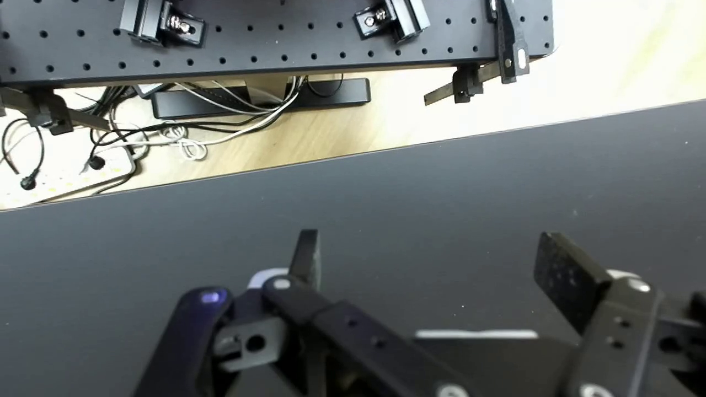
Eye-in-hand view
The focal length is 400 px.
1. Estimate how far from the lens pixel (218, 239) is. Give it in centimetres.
44.0 centimetres
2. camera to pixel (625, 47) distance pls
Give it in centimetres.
156.5 centimetres
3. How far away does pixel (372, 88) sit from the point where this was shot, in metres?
1.401 metres
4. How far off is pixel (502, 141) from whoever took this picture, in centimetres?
49.9 centimetres
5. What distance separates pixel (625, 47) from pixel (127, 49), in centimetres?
176.0 centimetres
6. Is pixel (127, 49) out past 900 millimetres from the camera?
Nope
